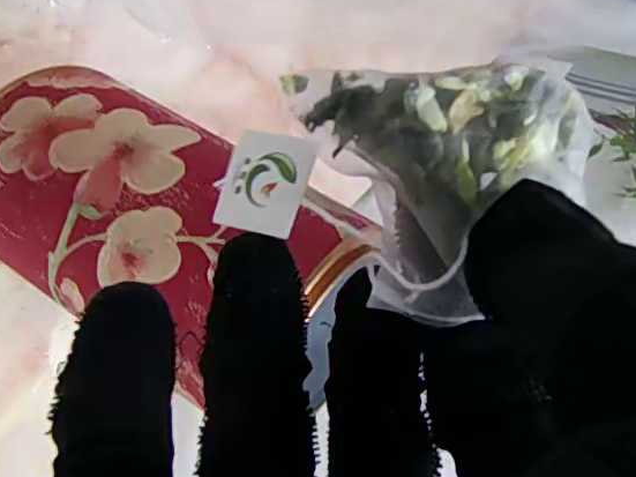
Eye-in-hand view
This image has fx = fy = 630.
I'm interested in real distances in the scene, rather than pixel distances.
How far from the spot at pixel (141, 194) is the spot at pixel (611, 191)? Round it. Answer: 57 cm
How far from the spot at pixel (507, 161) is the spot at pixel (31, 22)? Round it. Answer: 26 cm
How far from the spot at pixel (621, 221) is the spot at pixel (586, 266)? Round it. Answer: 63 cm
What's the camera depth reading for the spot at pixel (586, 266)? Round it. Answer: 7 cm
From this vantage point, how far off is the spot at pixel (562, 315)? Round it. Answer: 7 cm
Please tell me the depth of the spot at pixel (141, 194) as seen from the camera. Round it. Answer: 25 cm
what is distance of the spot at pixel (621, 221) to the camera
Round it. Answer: 63 cm
